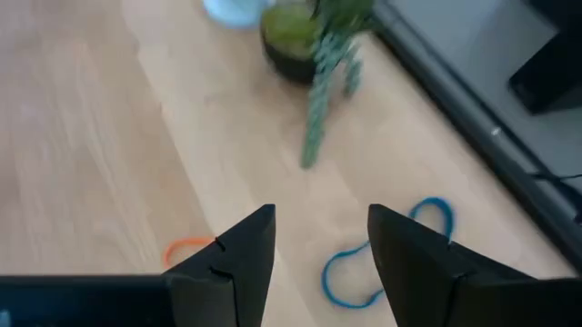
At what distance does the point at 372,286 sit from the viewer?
262 mm

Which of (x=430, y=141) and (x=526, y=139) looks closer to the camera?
(x=430, y=141)

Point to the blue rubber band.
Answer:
(344,254)

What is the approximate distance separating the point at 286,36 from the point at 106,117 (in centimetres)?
20.7

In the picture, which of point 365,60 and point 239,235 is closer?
point 239,235

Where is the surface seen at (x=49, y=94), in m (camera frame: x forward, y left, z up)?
(0.315, 0.263, 0.077)

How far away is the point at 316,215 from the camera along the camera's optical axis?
0.940ft

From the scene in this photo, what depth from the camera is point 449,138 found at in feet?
1.135

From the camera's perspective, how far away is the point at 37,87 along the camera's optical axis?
1.041 ft

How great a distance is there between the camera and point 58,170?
0.914 feet

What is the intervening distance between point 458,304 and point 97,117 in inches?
13.99

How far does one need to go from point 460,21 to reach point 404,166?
1.997 meters

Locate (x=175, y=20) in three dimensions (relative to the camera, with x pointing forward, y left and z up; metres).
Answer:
(0.386, 0.155, 0.191)

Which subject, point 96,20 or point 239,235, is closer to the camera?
point 239,235

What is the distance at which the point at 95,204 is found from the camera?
26.8 cm

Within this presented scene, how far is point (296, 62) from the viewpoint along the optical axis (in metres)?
0.306

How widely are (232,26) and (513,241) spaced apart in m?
0.413

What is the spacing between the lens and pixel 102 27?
0.366m
